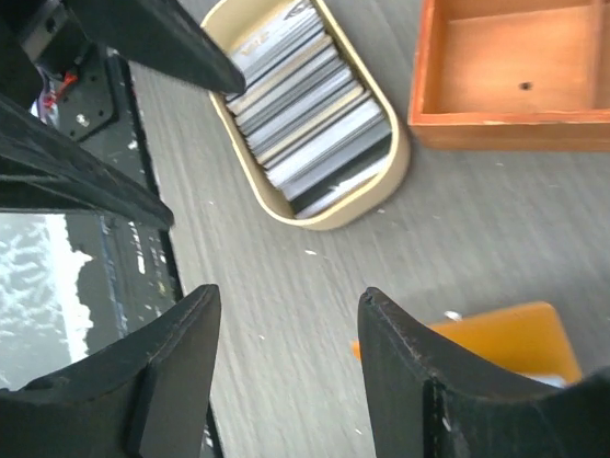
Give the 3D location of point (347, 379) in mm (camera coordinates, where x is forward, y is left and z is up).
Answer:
(312, -28, -100)

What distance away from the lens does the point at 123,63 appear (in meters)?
0.456

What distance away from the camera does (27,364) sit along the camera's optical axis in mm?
442

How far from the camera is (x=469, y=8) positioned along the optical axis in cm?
29.7

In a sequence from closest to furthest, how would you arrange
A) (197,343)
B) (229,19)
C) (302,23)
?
(197,343) → (302,23) → (229,19)

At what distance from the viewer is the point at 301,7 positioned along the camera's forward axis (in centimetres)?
33.0

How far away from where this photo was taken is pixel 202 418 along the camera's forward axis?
0.119 metres

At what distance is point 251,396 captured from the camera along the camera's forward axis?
34.0cm

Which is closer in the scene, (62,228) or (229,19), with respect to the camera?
(229,19)

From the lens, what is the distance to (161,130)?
418 millimetres

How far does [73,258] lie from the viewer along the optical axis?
0.435 m

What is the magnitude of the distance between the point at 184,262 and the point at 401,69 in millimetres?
221

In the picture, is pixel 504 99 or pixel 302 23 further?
pixel 302 23

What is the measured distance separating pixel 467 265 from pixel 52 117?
42.2 cm

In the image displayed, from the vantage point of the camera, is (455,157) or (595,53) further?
(455,157)

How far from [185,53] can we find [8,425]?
16.8cm

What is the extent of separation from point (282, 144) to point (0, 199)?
7.15 inches

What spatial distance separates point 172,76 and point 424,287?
19.3 centimetres

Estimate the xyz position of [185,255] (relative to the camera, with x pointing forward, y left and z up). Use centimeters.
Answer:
(38.5, 9.7, -2.2)

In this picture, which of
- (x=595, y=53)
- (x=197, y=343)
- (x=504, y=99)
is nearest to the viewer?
(x=197, y=343)

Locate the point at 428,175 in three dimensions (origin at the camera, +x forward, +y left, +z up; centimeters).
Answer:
(30.9, -8.0, 3.4)

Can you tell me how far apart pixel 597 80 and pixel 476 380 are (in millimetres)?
265

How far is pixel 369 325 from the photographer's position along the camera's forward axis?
123 millimetres
